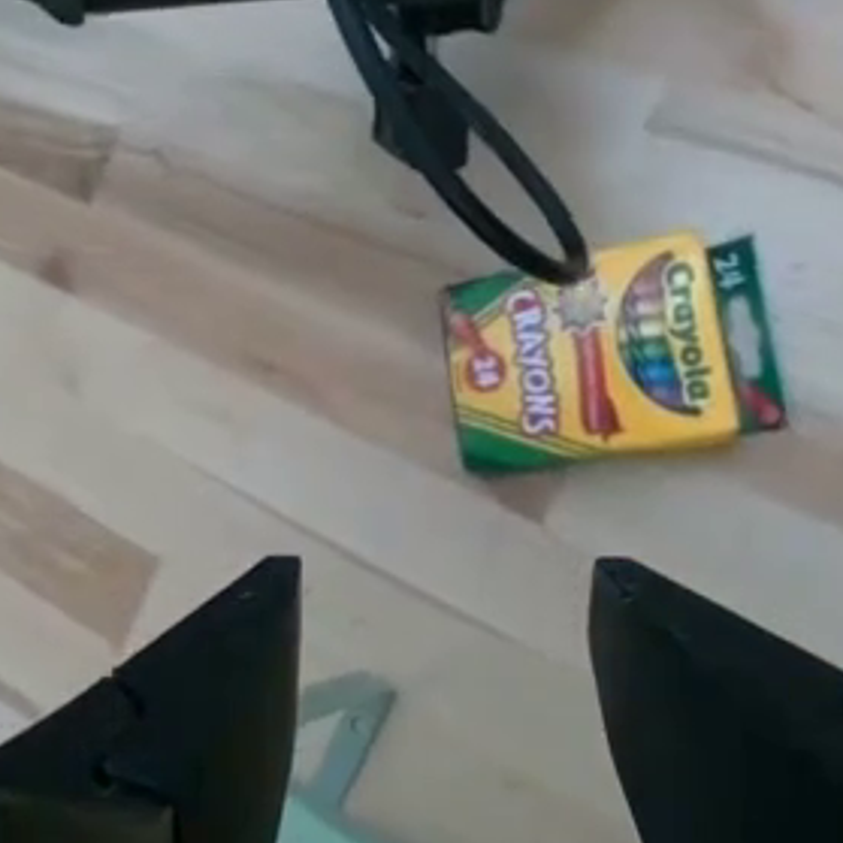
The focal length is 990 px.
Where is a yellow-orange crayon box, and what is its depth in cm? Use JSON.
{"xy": [590, 376], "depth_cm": 34.8}
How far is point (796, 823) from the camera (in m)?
0.07
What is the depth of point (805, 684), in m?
0.07
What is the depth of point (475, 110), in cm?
37.1
